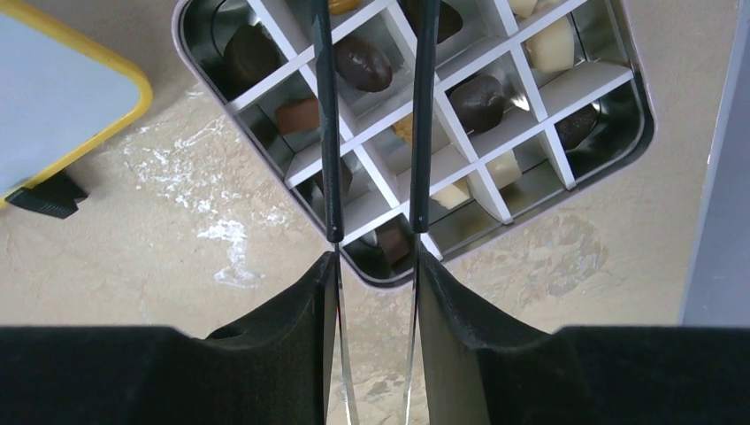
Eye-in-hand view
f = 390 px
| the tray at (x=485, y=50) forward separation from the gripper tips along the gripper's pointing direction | 0.095 m. |
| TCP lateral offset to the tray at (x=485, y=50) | 0.051 m to the right. |
